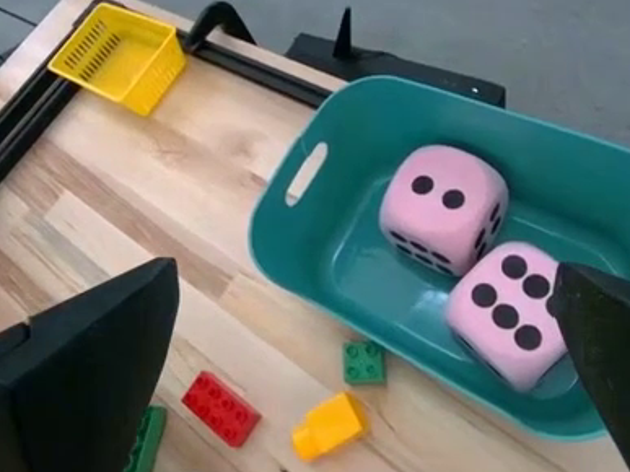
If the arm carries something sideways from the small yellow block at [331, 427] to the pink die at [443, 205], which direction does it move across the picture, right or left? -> Right
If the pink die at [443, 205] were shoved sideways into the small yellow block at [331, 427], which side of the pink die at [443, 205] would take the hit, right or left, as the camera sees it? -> Left
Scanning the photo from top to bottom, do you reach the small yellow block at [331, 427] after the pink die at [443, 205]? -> Yes
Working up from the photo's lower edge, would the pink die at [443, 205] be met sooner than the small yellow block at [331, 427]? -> No
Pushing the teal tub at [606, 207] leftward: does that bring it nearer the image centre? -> Yes
